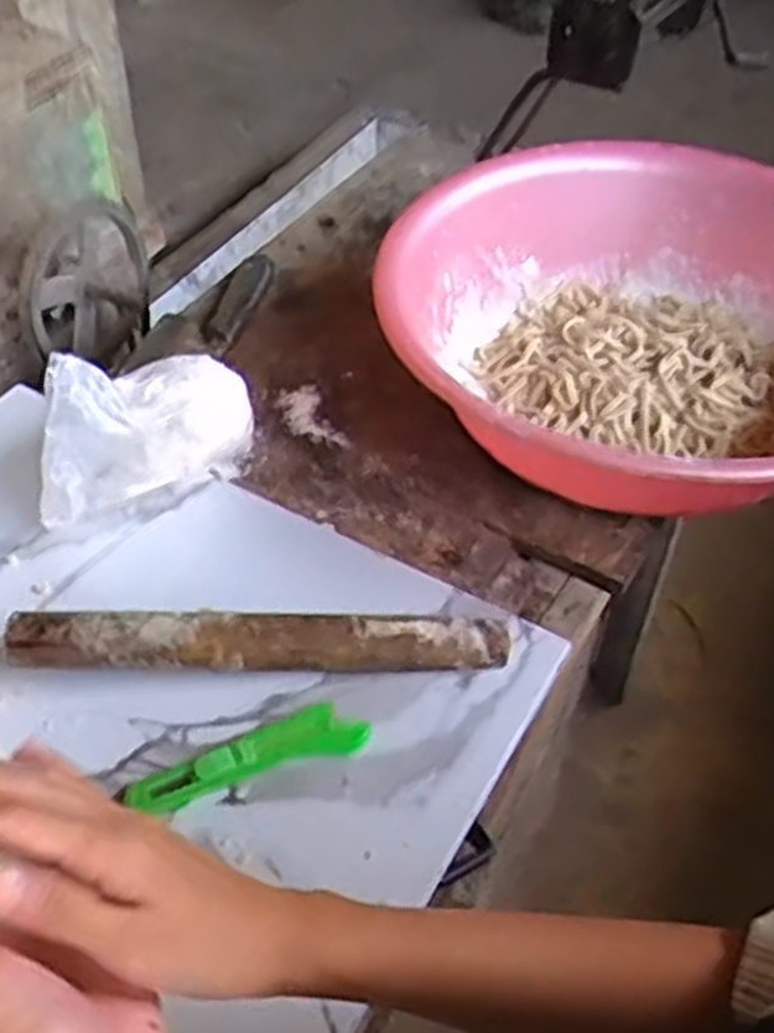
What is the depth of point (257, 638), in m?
0.588
